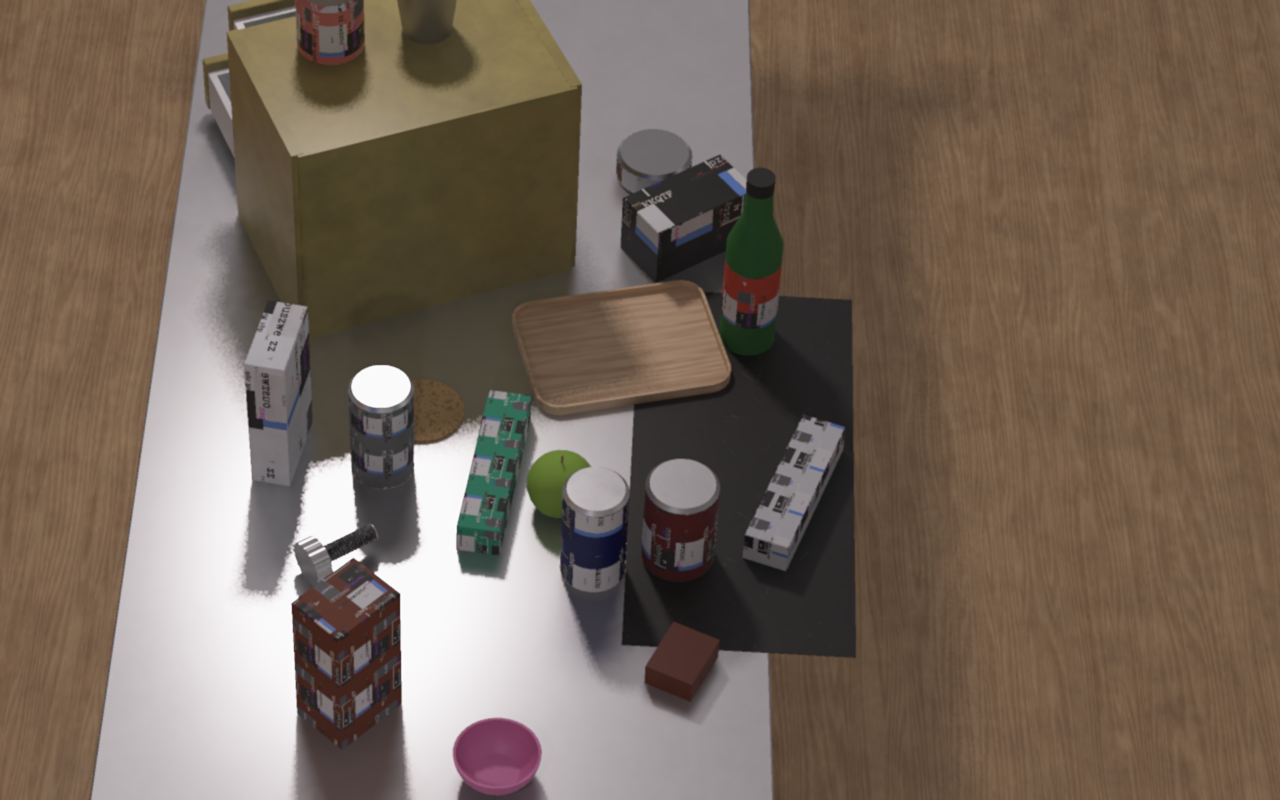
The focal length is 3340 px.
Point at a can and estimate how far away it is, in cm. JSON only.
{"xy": [381, 427], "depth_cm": 335.5}
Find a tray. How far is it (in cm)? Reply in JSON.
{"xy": [620, 347], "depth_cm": 357.8}
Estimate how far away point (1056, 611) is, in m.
4.259
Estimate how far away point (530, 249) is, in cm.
361.4
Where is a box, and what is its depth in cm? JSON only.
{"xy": [682, 218], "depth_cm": 361.5}
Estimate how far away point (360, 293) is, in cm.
355.5
